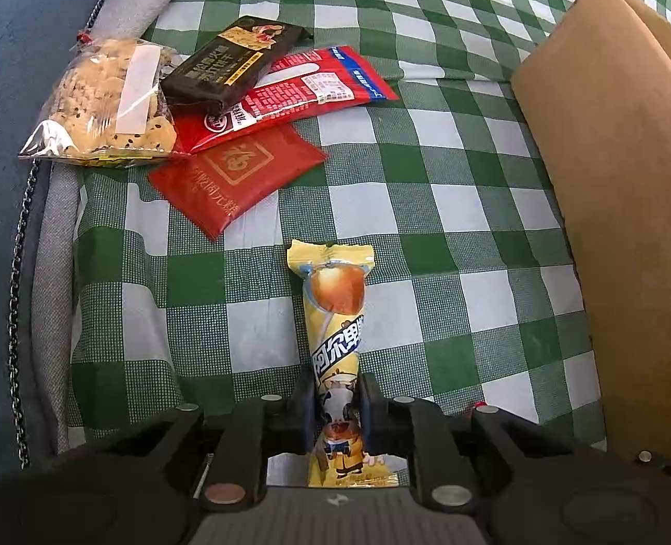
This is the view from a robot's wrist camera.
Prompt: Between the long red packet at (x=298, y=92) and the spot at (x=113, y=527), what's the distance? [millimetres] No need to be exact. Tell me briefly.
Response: About 214 mm.

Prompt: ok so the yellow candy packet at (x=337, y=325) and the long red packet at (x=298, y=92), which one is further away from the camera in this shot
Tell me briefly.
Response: the long red packet

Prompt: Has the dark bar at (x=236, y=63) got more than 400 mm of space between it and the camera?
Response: no

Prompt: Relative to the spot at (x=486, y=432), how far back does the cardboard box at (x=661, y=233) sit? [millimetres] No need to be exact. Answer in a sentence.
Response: It's 71 mm farther away.

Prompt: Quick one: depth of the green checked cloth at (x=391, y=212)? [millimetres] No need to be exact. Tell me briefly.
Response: Maybe 207 mm.

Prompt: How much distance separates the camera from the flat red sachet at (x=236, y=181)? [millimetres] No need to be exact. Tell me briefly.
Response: About 187 mm from the camera.

